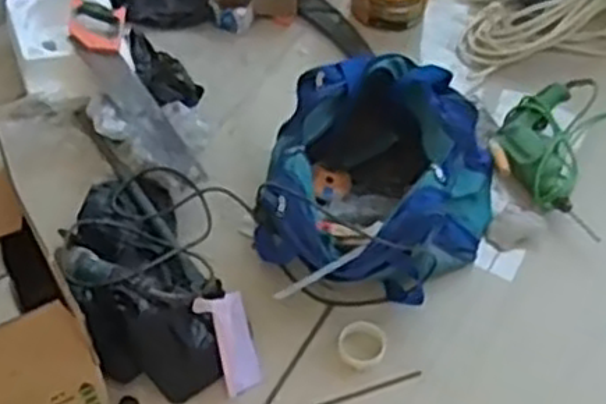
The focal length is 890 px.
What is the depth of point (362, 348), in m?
1.488
